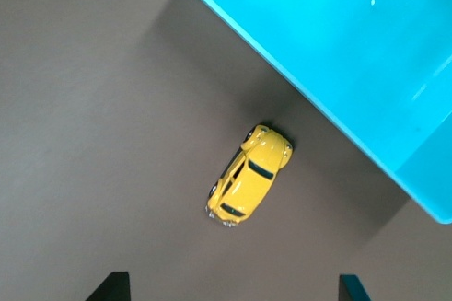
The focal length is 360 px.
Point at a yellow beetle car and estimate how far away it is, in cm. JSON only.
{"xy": [247, 179], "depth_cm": 34.2}
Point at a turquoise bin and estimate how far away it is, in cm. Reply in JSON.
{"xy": [415, 34], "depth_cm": 36.6}
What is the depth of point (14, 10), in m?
0.299
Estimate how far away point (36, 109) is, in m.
0.322
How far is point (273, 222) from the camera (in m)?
0.395
